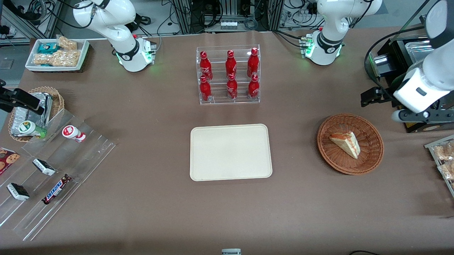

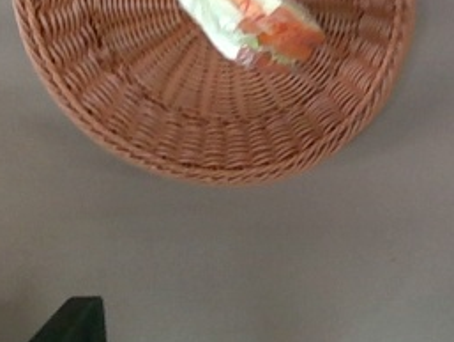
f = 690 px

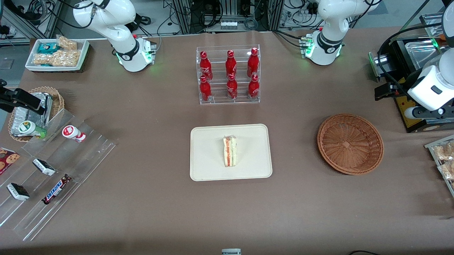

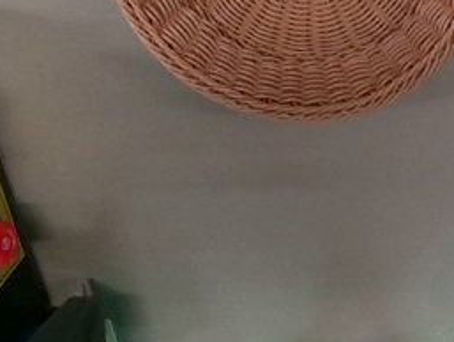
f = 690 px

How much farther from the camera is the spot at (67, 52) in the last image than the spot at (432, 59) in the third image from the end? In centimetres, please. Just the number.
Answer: 8.5
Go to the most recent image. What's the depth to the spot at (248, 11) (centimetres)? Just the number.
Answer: 56.0
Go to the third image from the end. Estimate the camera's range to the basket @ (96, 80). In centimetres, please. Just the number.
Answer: 57.0
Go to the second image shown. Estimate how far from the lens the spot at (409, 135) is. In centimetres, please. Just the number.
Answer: 57.5
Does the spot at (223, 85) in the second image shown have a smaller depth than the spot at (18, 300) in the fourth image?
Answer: Yes.
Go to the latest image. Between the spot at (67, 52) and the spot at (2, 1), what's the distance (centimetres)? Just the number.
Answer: 6.7
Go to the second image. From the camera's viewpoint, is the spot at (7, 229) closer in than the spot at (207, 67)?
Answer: No.
